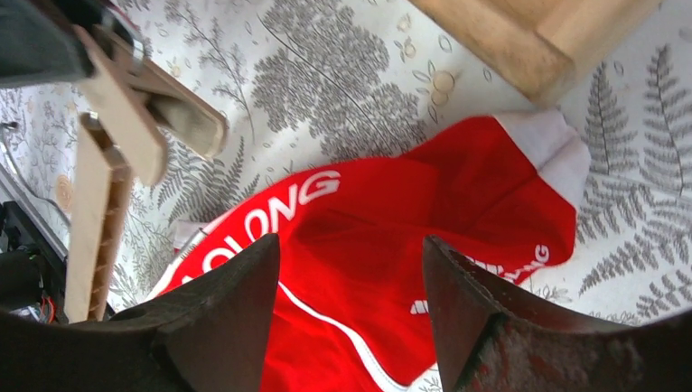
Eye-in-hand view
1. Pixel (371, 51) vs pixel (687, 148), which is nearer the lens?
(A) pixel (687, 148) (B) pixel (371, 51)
A
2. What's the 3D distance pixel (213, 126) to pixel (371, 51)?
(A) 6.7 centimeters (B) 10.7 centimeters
B
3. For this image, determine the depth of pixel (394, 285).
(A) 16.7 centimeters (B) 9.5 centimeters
A
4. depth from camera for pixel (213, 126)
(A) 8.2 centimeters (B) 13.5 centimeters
B
